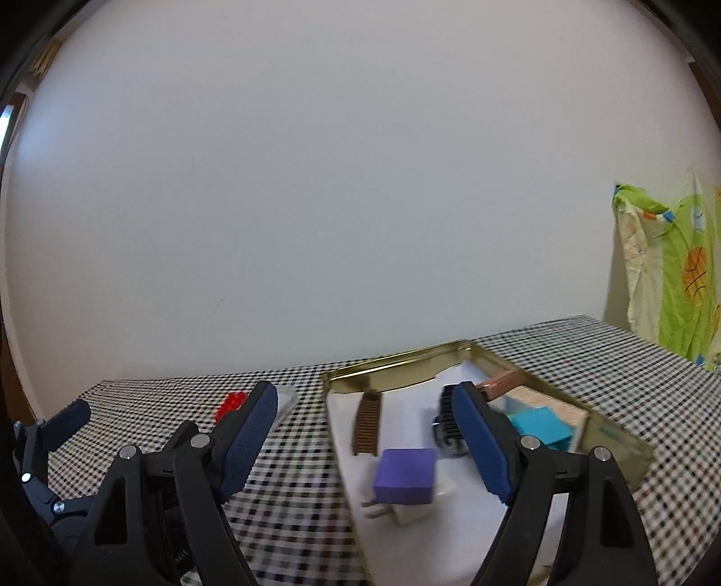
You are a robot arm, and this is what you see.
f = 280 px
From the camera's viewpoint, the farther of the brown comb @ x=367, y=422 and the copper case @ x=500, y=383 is the brown comb.
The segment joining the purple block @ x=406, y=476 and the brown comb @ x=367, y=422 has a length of 11 cm.
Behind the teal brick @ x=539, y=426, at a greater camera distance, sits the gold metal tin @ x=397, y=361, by 20 cm.
